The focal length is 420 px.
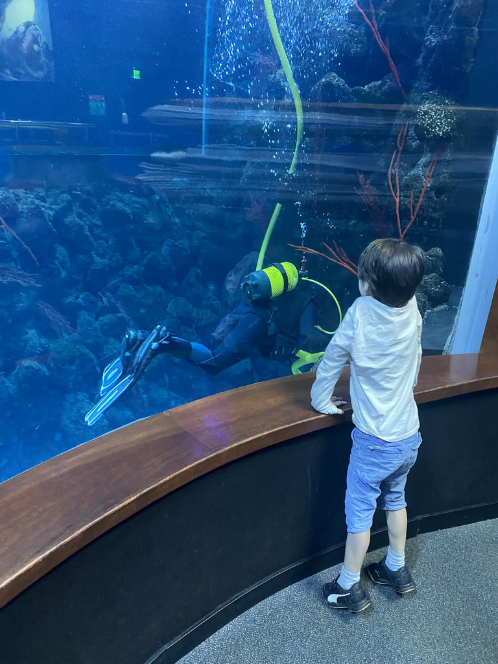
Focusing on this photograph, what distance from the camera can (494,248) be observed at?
2.29 metres

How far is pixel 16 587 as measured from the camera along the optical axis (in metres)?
0.76

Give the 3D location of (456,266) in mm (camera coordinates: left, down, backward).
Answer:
(-1215, -385, -2453)

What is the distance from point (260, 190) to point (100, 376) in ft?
4.99

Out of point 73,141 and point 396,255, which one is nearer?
point 396,255

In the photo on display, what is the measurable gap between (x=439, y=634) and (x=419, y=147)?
223cm

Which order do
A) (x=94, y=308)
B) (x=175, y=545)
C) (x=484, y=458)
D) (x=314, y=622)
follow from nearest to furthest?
(x=175, y=545) → (x=314, y=622) → (x=484, y=458) → (x=94, y=308)

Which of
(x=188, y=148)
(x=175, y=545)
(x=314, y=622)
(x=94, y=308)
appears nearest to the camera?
(x=175, y=545)

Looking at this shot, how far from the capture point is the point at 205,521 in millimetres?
1220

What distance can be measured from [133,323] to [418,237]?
1760 mm

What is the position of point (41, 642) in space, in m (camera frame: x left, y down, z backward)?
(0.43, 0.65, -0.88)

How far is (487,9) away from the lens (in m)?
2.04

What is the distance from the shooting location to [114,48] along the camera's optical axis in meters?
1.88

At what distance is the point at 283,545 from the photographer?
147 cm

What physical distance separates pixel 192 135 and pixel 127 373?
4.80ft

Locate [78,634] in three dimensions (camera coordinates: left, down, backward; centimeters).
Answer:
(39, 69, -95)

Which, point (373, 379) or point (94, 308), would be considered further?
point (94, 308)

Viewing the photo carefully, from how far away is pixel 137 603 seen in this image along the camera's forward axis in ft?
3.58

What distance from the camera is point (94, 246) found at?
7.66 feet

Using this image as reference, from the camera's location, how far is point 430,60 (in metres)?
2.17

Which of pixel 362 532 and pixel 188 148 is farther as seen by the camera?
pixel 188 148

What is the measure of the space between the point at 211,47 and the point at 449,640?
8.52 ft

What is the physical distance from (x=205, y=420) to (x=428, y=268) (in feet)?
5.96
